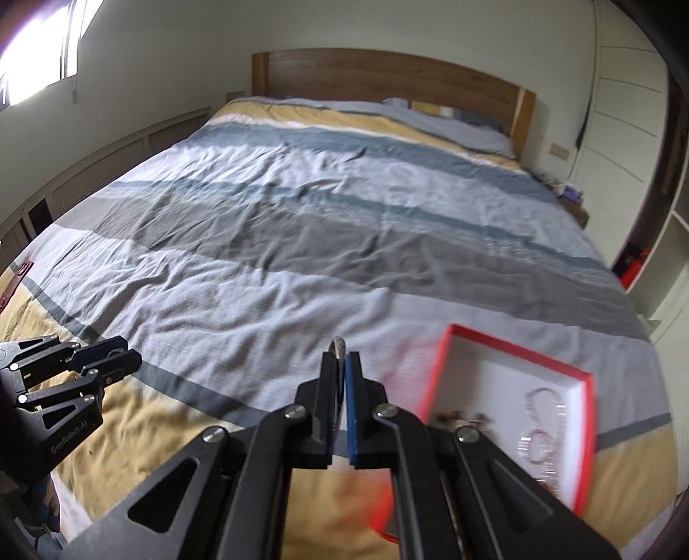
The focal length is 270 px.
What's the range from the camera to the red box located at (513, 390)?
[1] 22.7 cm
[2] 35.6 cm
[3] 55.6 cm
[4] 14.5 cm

1

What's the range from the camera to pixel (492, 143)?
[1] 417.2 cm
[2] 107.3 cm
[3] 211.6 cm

2

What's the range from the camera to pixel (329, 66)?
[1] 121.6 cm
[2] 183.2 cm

1

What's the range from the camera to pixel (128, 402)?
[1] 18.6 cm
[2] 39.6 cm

1

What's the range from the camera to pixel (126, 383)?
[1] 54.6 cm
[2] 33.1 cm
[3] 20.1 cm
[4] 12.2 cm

3

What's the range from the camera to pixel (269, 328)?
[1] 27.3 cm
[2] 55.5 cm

1

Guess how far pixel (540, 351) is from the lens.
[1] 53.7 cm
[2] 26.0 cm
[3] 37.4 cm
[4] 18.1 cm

2

